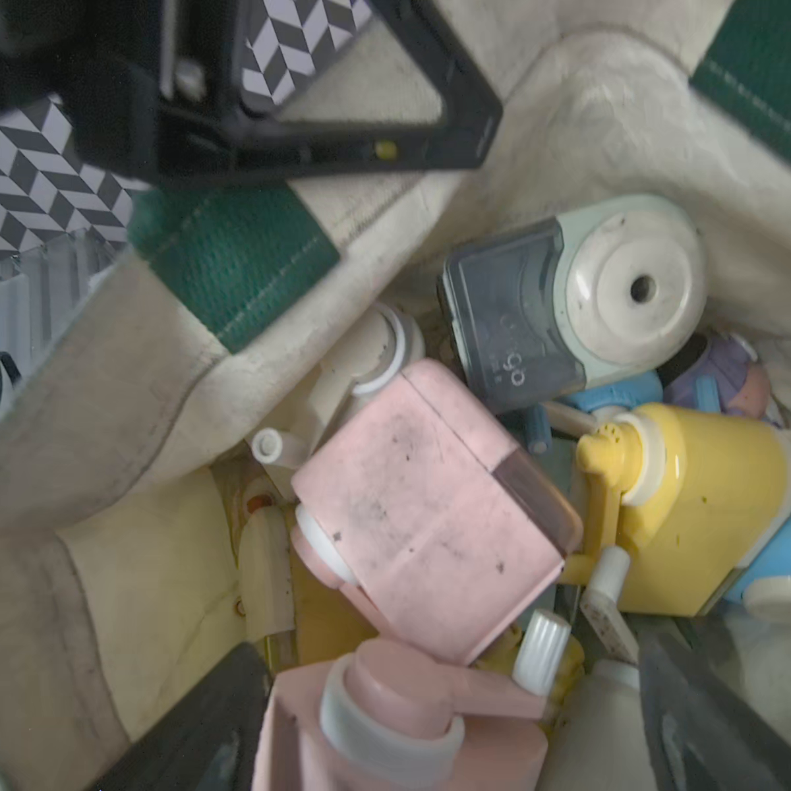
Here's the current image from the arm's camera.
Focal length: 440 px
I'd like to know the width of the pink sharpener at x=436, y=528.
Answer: roughly 7.7 centimeters
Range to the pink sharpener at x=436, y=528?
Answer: The pink sharpener at x=436, y=528 sits about 13.8 centimeters away.
